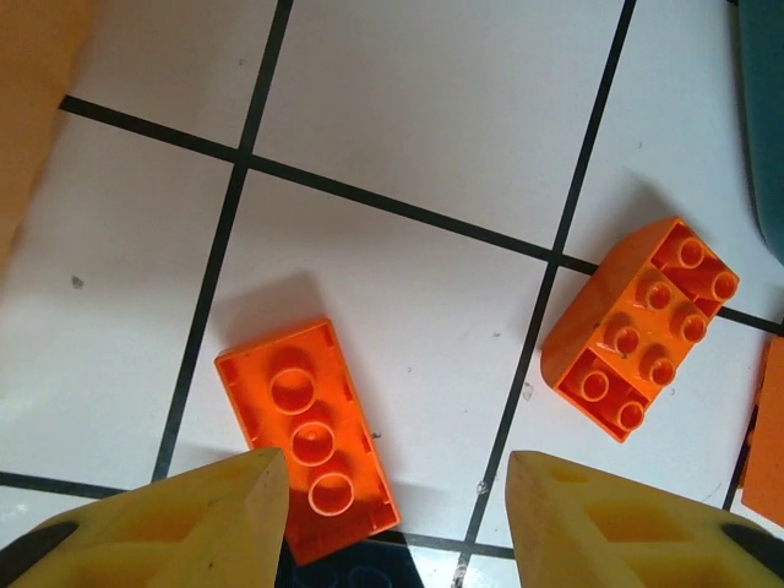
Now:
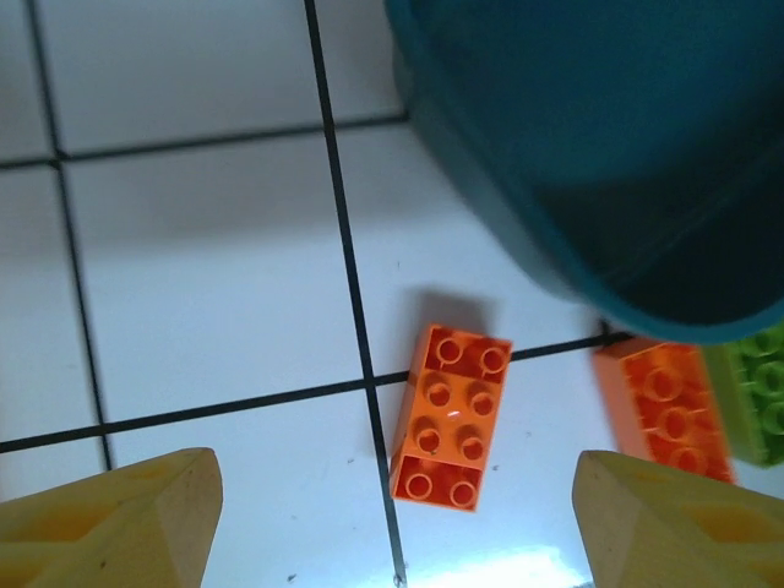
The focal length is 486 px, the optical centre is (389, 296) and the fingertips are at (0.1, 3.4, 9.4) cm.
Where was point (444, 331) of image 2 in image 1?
[687, 230]
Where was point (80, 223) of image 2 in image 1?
out of view
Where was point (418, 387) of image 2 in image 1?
[634, 280]
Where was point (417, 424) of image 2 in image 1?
[617, 319]
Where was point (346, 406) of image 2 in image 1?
[521, 271]
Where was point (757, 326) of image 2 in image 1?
out of view
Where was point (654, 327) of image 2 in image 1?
out of view
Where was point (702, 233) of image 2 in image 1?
out of view
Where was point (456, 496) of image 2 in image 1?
[623, 416]
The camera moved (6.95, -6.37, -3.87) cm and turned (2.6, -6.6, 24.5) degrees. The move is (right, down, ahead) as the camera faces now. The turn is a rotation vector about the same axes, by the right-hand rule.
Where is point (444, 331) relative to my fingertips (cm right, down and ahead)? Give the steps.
Same point in image 1: (687, 230)
Lens distortion: small
With the camera's turn undone = (687, 230) rotated by (-2.6, 6.6, -24.5) degrees = (709, 110)
Parallax in x = 709 − 444 = 265 px
Pixels from centre = 709 − 389 = 320 px
Depth = (focal length × move right − pixels from centre × move ahead) / parallax = (486 × 6.95 − 320 × (-3.87)) / 265 = (3377.7 − (-1238.4)) / 265 = 4616.1 / 265 = 17.4 cm
Right of the camera = (x − centre x) × depth / focal length = (444 − 389) × 17.4 / 486 = 2.0 cm
Down from the camera = (y − centre y) × depth / focal length = (331 − 296) × 17.4 / 486 = 1.3 cm
From the fingertips = (right, down, depth) − fingertips = (2.0, 1.3, 17.4) − (0.1, 3.4, 9.4) = (1.9, -2.1, 8.0) cm
Between the fingers? no
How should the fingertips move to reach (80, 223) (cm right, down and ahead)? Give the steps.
Same point in image 1: out of view, so can't triangulate
Depth by eye ≈ 17.6 cm
Right of the camera = (x − centre x) × depth / focal length = (80 − 389) × 17.6 / 486 = -11.2 cm
Down from the camera = (y − centre y) × depth / focal length = (223 − 296) × 17.6 / 486 = -2.6 cm
From the fingertips = (right, down, depth) − fingertips = (-11.2, -2.6, 17.6) − (0.1, 3.4, 9.4) = (-11.3, -6.0, 8.2) cm
Between the fingers? no
